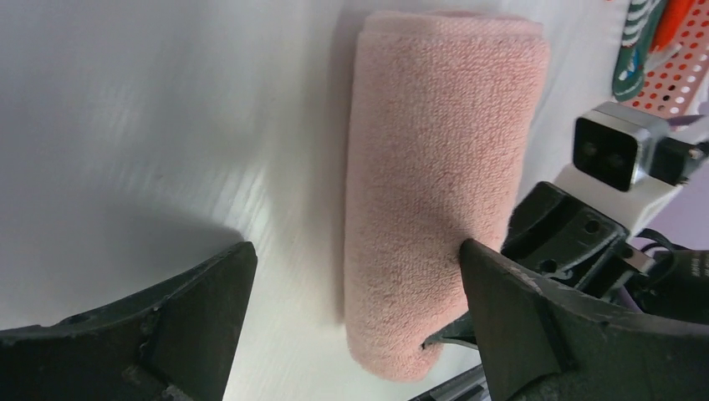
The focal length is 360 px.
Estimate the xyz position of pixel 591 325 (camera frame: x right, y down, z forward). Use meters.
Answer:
(0.042, 0.022, 0.065)

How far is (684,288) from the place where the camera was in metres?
0.23

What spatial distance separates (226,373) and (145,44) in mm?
102

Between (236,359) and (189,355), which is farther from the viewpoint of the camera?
(236,359)

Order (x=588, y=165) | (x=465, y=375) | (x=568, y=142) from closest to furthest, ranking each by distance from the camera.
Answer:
(x=588, y=165) → (x=568, y=142) → (x=465, y=375)

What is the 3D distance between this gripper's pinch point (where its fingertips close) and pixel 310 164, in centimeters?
4.1

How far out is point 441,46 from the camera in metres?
0.12

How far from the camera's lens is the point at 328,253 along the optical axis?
0.19m

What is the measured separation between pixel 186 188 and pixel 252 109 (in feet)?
0.12

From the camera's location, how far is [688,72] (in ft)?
1.62

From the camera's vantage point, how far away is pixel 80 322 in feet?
0.23

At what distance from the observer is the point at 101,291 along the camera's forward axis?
0.379 feet

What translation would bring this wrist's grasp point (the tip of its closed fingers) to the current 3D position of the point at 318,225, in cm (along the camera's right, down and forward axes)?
(-1.8, -0.7, 2.8)

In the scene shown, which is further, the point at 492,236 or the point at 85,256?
the point at 492,236

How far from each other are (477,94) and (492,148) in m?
0.02

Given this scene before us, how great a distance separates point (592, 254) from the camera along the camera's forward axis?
202mm

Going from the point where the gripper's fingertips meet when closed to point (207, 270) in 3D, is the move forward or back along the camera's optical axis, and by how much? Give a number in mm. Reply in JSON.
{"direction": "back", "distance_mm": 43}

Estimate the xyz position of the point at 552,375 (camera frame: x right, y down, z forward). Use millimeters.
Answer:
(42, 38, 77)

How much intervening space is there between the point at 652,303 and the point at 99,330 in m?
0.30

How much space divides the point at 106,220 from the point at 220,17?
71 millimetres

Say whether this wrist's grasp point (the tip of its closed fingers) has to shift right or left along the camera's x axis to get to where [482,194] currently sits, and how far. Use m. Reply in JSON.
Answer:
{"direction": "right", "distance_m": 0.051}

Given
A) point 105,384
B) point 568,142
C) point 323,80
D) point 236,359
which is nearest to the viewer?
point 105,384

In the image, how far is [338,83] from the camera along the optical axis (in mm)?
152

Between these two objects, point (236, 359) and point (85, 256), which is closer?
point (85, 256)

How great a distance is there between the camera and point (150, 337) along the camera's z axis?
7.5cm

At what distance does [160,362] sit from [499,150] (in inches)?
4.97

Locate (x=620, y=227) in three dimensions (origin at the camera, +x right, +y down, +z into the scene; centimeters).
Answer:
(14.8, 1.5, 20.3)
